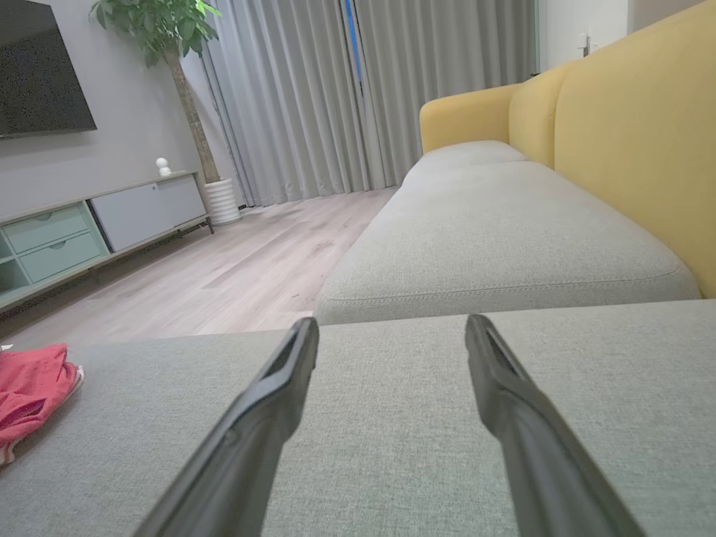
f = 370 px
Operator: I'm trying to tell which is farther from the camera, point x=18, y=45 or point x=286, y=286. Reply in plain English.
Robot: Point x=18, y=45 is further.
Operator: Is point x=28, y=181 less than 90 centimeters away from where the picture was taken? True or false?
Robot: false
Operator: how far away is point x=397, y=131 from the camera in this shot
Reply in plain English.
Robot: 344 centimeters from the camera.
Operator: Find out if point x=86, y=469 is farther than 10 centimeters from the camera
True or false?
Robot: true
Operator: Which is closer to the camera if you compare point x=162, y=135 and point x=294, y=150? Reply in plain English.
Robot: Going with point x=162, y=135.
